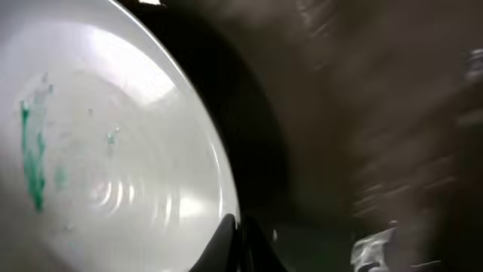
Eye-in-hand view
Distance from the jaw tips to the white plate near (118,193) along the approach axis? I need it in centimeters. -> 2.7
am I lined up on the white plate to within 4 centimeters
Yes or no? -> No.
